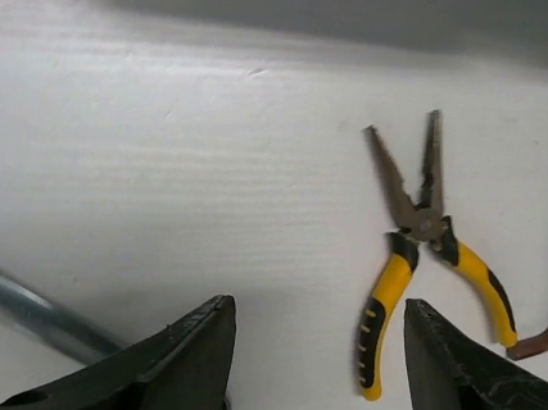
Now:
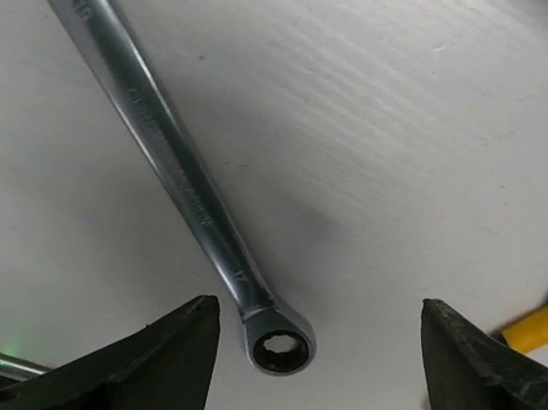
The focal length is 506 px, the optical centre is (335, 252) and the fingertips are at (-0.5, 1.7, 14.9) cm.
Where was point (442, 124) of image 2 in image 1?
[211, 166]
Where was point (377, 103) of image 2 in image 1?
[150, 176]
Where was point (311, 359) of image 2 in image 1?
[228, 407]
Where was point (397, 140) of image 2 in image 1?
[183, 195]
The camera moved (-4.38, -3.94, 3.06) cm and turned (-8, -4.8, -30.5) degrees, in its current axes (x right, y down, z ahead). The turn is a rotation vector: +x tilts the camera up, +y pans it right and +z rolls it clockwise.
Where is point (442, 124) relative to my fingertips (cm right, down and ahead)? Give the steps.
Match in image 1: (211, 166)
Lens distortion: small
With the camera's turn undone = (211, 166) rotated by (8, 4.8, 30.5) degrees = (330, 54)
Shift in x = 330 - 442 = -112 px
Pixels from centre = 330 - 335 = -5 px
Depth = (focal length · move right - pixels from centre · move ahead) / shift = (506 · (-4.38) - (-5) · 3.06) / (-112) = (-2216.28 - (-15.3)) / (-112) = -2200.98 / (-112) = 19.7 cm
Right of the camera = (x - centre x) · depth / focal length = (442 - 335) · 19.7 / 506 = 4.2 cm
Down from the camera = (y - centre y) · depth / focal length = (124 - 252) · 19.7 / 506 = -5.0 cm
Offset = (right, down, depth) - fingertips = (4.2, -5.0, 19.7) - (-0.5, 1.7, 14.9) = (4.7, -6.7, 4.8) cm
Would closing now pinch that exact spot? no
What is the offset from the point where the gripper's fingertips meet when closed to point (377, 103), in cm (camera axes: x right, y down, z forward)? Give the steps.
Match in image 1: (150, 176)
Lens distortion: small
With the camera's turn undone = (150, 176) rotated by (8, 4.8, 30.5) degrees = (271, 32)
Shift in x = 271 - 377 = -106 px
Pixels from centre = 271 - 335 = -64 px
Depth = (focal length · move right - pixels from centre · move ahead) / shift = (506 · (-4.38) - (-64) · 3.06) / (-106) = (-2216.28 - (-195.84)) / (-106) = -2020.44 / (-106) = 19.1 cm
Right of the camera = (x - centre x) · depth / focal length = (377 - 335) · 19.1 / 506 = 1.6 cm
Down from the camera = (y - centre y) · depth / focal length = (103 - 252) · 19.1 / 506 = -5.6 cm
Offset = (right, down, depth) - fingertips = (1.6, -5.6, 19.1) - (-0.5, 1.7, 14.9) = (2.1, -7.3, 4.2) cm
Would closing now pinch that exact spot? no
